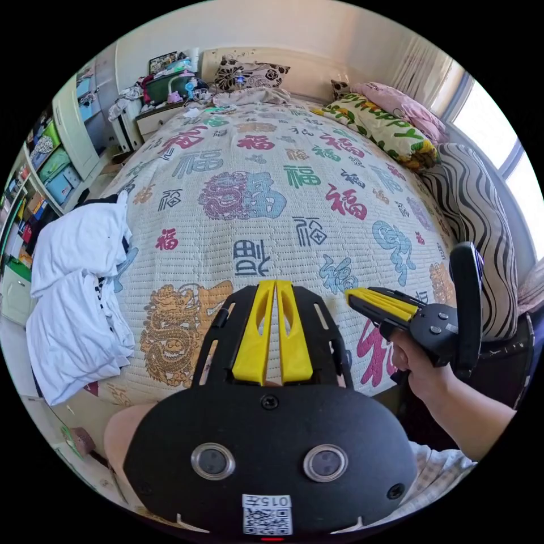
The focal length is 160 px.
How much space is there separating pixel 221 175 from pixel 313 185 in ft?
0.798

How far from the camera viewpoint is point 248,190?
0.339 metres

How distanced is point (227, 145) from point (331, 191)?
0.383 m

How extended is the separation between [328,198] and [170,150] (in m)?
0.542

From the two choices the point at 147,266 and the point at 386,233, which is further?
the point at 386,233

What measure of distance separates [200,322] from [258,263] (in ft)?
0.464

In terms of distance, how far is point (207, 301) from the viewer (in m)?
0.253

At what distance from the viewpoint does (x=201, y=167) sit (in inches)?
14.13

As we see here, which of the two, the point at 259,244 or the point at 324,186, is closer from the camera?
the point at 259,244

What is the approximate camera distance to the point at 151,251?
0.850 ft

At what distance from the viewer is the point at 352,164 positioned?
1.544ft

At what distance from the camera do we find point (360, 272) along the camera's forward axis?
304 mm

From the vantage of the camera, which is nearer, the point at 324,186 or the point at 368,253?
the point at 368,253

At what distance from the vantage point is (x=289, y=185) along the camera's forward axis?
1.195ft

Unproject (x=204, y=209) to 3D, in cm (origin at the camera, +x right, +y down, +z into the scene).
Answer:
(-15.1, -14.7, 30.5)

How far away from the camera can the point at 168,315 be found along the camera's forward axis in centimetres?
23.1

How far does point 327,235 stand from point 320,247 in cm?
3.8

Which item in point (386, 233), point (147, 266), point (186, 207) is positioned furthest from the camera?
point (386, 233)

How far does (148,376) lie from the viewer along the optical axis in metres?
0.178

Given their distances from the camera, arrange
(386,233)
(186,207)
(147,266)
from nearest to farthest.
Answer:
(147,266) → (186,207) → (386,233)

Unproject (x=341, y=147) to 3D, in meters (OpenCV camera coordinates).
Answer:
(0.295, -0.579, 0.526)

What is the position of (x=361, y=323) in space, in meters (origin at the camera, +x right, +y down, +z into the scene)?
(0.166, 0.086, 0.271)

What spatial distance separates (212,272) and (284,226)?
165 millimetres
